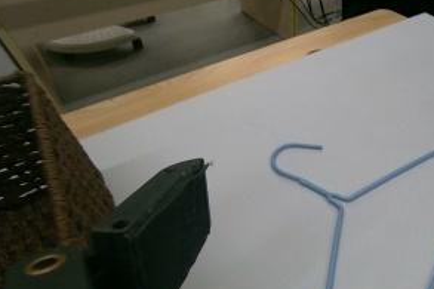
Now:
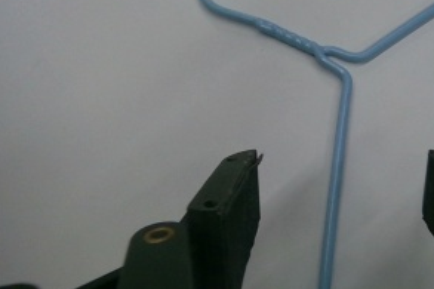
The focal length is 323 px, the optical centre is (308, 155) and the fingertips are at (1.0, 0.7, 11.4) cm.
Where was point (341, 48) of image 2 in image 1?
[339, 194]
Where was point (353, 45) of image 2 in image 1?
[345, 192]
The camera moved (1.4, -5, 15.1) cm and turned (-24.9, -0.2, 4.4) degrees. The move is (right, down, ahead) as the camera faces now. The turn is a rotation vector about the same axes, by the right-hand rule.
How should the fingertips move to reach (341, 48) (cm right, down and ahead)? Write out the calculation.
In image 1: (339, 194)
Lens distortion: small
With the camera's turn undone = (339, 194) rotated by (24.9, 0.2, -4.4) degrees = (339, 47)
Shift in x = 339 - 341 = -2 px, too small to triangulate
Depth by eye ≈ 15.4 cm
Right of the camera = (x - centre x) * depth / focal length = (341 - 308) * 15.4 / 323 = 1.6 cm
Down from the camera = (y - centre y) * depth / focal length = (48 - 155) * 15.4 / 323 = -5.1 cm
Offset = (right, down, depth) - fingertips = (1.6, -5.1, 15.4) - (1.0, 0.7, 11.4) = (0.6, -5.8, 4.0) cm
Would closing now pinch that exact spot? no
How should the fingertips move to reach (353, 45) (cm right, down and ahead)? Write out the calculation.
In image 1: (345, 192)
Lens distortion: small
With the camera's turn undone = (345, 192) rotated by (24.9, 0.2, -4.4) degrees = (345, 45)
Shift in x = 345 - 353 = -8 px, too small to triangulate
Depth by eye ≈ 15.5 cm
Right of the camera = (x - centre x) * depth / focal length = (353 - 308) * 15.5 / 323 = 2.2 cm
Down from the camera = (y - centre y) * depth / focal length = (45 - 155) * 15.5 / 323 = -5.3 cm
Offset = (right, down, depth) - fingertips = (2.2, -5.3, 15.5) - (1.0, 0.7, 11.4) = (1.2, -6.0, 4.1) cm
Would closing now pinch that exact spot? no
